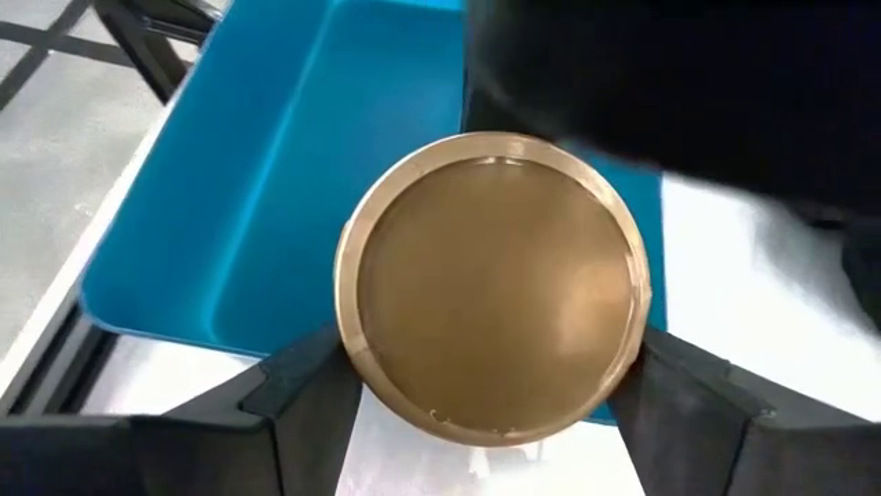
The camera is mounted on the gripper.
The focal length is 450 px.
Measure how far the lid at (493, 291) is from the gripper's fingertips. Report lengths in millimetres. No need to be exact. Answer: approx. 25 millimetres
